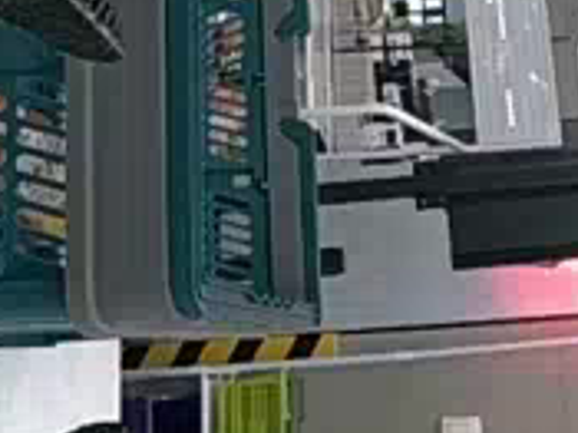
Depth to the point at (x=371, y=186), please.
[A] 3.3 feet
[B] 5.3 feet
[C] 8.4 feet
[B]
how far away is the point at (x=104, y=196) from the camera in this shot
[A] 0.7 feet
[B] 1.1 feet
[B]
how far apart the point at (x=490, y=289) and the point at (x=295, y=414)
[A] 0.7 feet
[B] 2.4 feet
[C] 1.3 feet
[B]
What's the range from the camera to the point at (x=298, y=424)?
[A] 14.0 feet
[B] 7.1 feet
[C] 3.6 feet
[B]
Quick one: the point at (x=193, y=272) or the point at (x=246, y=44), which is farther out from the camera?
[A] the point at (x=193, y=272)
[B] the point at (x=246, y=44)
[B]
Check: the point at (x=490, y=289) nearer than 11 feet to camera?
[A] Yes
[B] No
[A]
